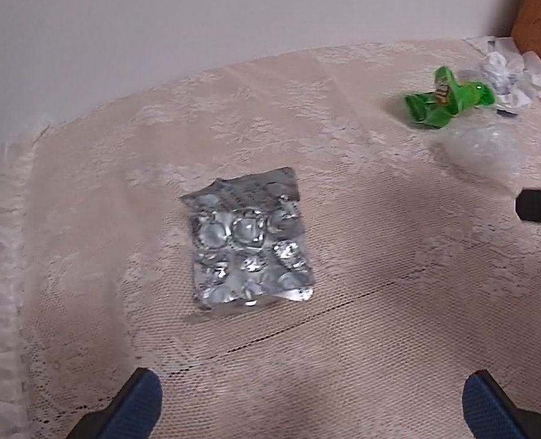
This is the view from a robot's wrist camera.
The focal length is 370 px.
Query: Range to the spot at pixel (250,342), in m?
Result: Around 0.197 meters
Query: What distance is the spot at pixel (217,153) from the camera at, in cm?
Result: Around 29.3 centimeters
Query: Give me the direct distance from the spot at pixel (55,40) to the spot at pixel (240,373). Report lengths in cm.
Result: Around 34.5 centimeters
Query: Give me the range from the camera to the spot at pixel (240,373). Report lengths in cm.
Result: Around 18.6 centimeters
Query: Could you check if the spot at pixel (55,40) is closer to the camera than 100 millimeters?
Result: No
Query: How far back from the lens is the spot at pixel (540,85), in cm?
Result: Around 37.6 centimeters
